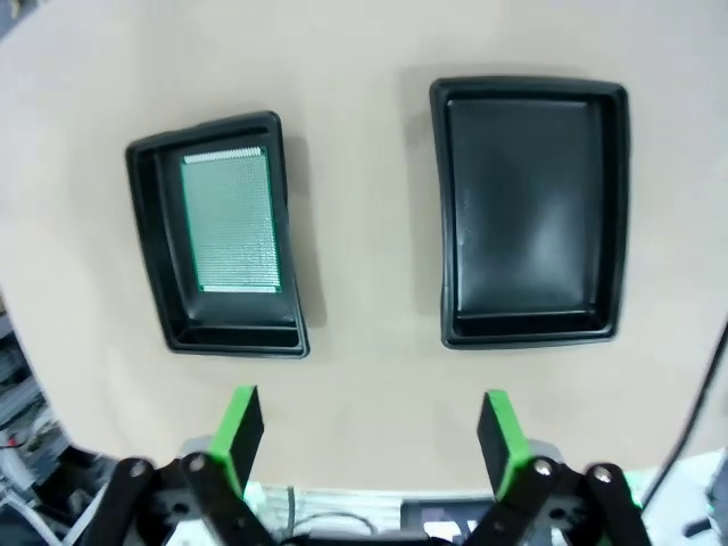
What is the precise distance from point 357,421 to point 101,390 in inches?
13.13

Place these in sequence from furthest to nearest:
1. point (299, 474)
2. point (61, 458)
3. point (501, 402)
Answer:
1. point (61, 458)
2. point (299, 474)
3. point (501, 402)

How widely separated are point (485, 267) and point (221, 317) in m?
0.23

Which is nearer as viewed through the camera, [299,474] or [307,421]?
[307,421]

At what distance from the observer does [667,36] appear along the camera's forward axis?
0.21 m

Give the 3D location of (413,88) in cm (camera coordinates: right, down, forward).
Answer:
(3.5, -13.8, 26.2)

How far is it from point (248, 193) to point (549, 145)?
0.23 meters

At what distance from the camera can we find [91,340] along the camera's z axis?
40.3 cm

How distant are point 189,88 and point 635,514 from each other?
36.5cm

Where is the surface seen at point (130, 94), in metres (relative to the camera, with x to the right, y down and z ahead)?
(-0.206, -0.168, 0.291)

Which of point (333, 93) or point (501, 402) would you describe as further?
point (333, 93)

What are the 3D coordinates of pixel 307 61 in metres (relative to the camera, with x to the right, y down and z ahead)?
(-0.040, -0.162, 0.265)

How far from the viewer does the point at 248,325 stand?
1.153 ft

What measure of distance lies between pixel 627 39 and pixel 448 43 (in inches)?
5.52

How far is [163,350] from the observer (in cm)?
38.4

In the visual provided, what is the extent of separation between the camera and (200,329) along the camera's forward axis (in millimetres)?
358

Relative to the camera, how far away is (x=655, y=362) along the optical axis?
0.989 ft

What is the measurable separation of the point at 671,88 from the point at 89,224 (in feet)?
1.77

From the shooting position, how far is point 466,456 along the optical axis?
370 millimetres

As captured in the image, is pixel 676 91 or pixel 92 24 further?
pixel 92 24

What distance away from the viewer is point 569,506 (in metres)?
0.08

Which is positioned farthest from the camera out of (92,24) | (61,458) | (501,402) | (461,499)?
(61,458)

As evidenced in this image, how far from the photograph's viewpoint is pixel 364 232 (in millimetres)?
306
